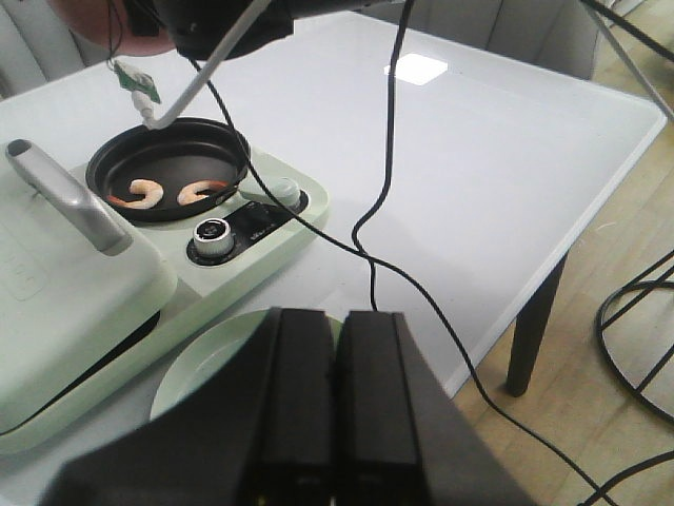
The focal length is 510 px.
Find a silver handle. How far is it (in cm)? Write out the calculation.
Location: (68, 195)
Opposite edges: (56, 208), (79, 183)
Size in the image = sqrt((79 - 56)**2 + (208 - 183)**2) = 34 px
Real size ~ 2.4 cm
Depth = focal length * real size / size in the image = 510 * 2.4 / 34 = 36.0 cm
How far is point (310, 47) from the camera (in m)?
0.93
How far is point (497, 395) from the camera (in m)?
1.28
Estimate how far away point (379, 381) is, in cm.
8.8
